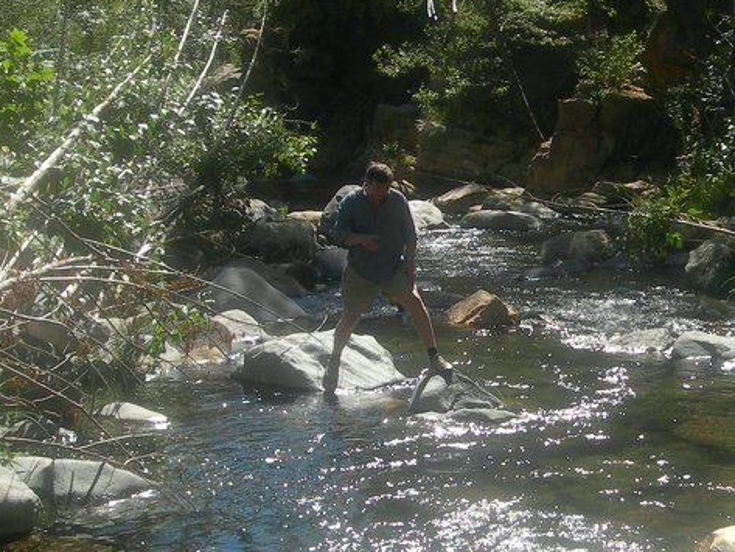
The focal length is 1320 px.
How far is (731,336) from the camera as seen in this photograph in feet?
43.1

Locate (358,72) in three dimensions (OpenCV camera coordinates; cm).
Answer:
(-24, -542, 3519)

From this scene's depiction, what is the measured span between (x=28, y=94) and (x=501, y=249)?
34.1 ft

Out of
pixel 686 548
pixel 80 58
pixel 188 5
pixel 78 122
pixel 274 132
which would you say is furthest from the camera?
pixel 188 5

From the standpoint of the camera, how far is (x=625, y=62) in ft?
78.4

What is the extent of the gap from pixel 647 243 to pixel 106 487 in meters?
11.2

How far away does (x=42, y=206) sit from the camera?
388 inches

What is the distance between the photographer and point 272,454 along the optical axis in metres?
9.57

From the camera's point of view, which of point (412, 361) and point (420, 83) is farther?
point (420, 83)

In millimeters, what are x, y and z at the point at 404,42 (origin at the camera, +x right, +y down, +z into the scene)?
(883, -5501, 31080)

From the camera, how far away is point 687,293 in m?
15.9

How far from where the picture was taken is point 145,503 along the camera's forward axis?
8555mm

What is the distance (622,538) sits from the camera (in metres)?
7.42

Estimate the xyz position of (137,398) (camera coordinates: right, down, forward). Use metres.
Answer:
(-1.89, 1.01, 11.27)

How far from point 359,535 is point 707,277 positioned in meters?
9.39

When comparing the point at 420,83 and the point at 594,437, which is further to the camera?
the point at 420,83

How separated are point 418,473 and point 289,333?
17.9 feet

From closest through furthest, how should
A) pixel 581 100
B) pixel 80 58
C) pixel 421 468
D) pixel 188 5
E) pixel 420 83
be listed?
pixel 421 468, pixel 80 58, pixel 188 5, pixel 581 100, pixel 420 83

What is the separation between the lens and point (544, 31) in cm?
2622

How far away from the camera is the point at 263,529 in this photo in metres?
8.01

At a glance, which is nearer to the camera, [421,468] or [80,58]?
[421,468]

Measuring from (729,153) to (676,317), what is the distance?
179 inches

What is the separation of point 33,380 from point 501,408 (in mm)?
4409
